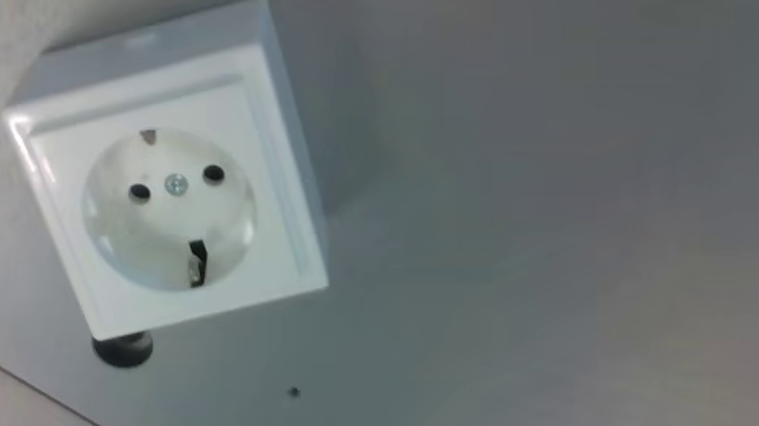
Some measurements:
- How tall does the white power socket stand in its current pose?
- 2.0 in
